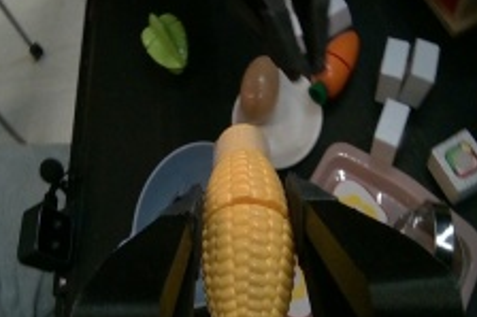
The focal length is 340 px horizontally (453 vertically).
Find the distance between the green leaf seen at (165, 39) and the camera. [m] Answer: It's about 0.436 metres away.
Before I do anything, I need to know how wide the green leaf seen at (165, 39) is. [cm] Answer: Roughly 5.8 centimetres.
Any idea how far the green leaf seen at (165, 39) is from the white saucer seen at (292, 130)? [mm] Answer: It's about 194 millimetres.
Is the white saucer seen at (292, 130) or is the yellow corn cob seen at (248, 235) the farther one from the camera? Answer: The white saucer, by depth.
